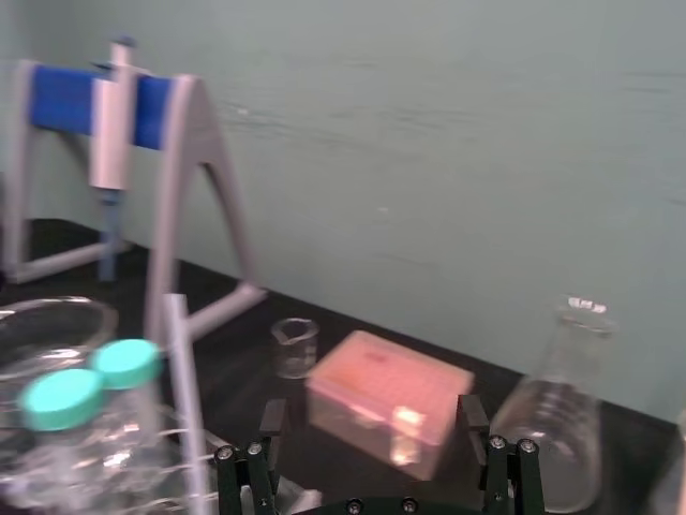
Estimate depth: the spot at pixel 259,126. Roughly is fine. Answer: 32 in
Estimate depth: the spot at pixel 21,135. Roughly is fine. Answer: 20 in
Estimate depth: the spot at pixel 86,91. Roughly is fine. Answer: 18 in
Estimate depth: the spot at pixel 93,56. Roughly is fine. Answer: 39 in
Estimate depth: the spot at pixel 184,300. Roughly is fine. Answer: 22 in
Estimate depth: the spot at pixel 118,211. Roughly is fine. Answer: 17 in
